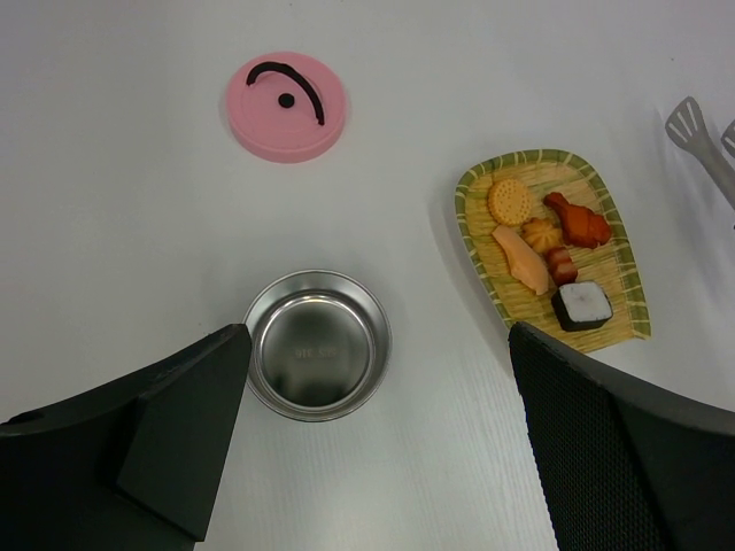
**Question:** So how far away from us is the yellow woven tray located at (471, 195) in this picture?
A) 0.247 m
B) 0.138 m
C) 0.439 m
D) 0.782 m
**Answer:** C)

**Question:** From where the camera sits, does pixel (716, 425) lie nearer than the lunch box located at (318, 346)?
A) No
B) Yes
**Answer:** B)

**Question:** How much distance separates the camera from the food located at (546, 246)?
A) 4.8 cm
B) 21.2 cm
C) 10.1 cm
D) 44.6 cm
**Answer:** D)

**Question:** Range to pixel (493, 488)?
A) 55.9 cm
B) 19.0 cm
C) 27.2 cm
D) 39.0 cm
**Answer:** D)

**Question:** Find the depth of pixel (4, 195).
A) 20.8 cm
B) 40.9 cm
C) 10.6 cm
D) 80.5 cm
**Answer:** B)

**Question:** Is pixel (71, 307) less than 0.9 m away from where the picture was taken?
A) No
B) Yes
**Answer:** B)

